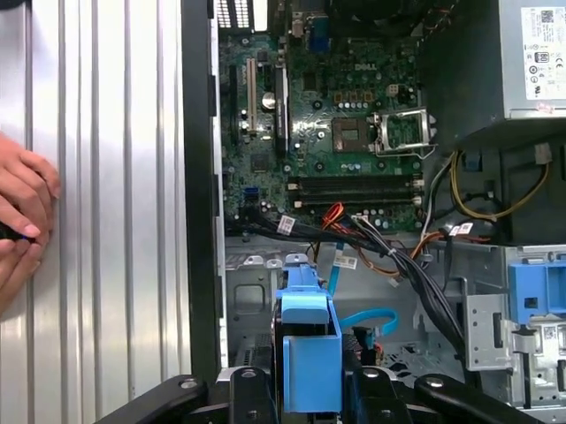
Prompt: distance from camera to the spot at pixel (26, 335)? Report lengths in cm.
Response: 42.1 centimetres.

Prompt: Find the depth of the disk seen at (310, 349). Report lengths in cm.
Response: 12.6 centimetres.

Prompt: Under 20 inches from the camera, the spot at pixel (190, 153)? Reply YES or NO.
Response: YES.

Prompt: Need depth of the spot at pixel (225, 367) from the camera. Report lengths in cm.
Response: 26.5 centimetres.

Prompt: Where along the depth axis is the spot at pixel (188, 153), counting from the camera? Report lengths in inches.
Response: 10.2 inches.

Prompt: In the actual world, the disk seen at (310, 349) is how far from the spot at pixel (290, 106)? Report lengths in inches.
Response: 13.6 inches.

